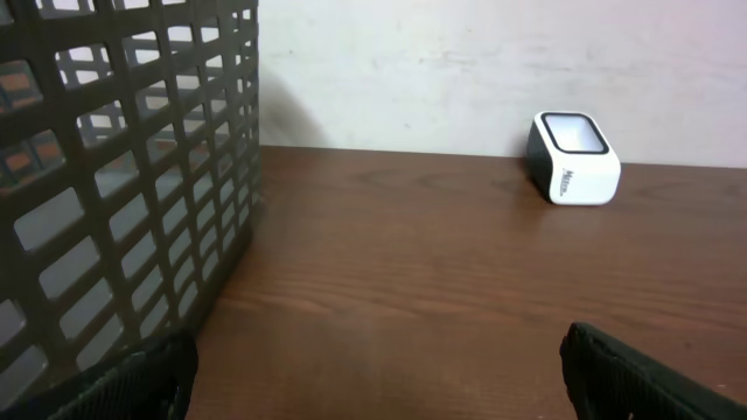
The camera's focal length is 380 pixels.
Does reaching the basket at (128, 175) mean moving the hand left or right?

left

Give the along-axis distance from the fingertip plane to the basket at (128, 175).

approx. 10 centimetres

